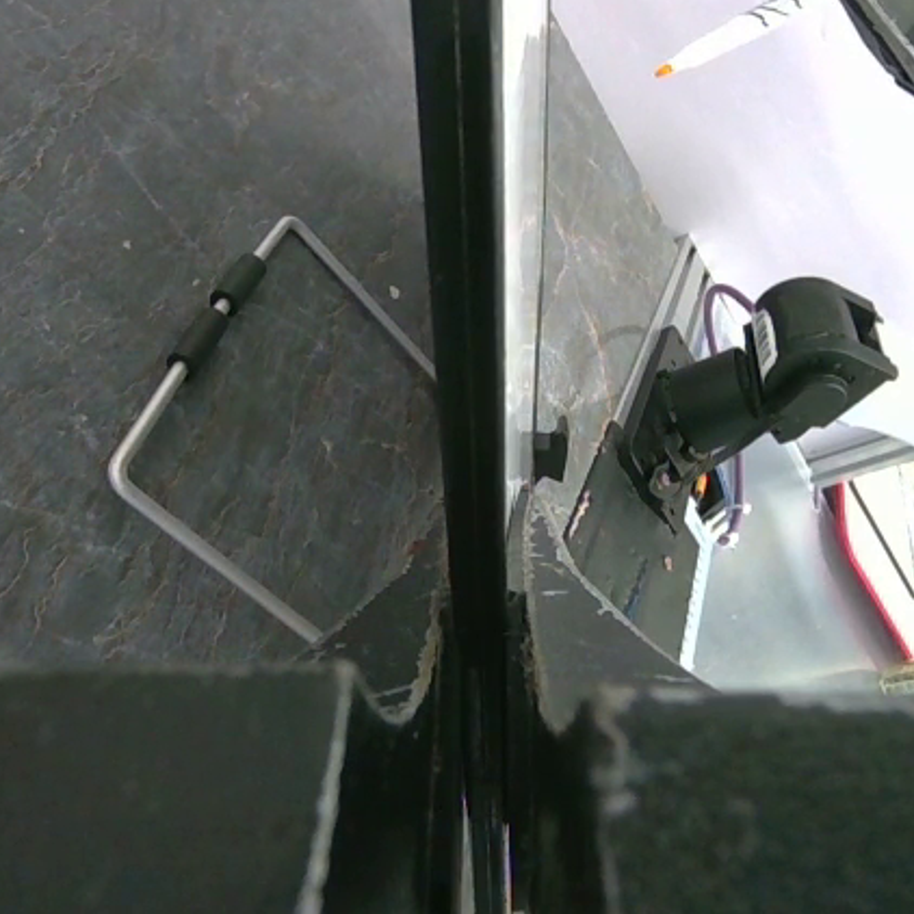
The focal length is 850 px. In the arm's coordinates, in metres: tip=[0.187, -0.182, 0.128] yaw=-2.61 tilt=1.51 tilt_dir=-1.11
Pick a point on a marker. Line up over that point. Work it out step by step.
Marker: at (737, 35)
Spot straight below the gripper: (104, 665)
Offset right in the picture: about 0.101 m
Offset up in the picture: about 0.232 m
Picture right, in the arm's axes = (cos(yaw), sin(yaw)) = (cos(-2.61), sin(-2.61)) = (-0.862, -0.507)
Picture up, in the arm's axes = (-sin(yaw), cos(yaw)) = (0.507, -0.862)
Move = offset right * picture right + offset up * picture up = 0.101 * (-0.862, -0.507) + 0.232 * (0.507, -0.862) = (0.031, -0.251) m
New position = tip + move = (0.187, -0.182) + (0.031, -0.251) = (0.218, -0.433) m
Length of the move = sqrt(0.031^2 + (-0.251)^2) = 0.253 m
Already lined up (within 0.02 m)? 0.253 >= 0.02, so no
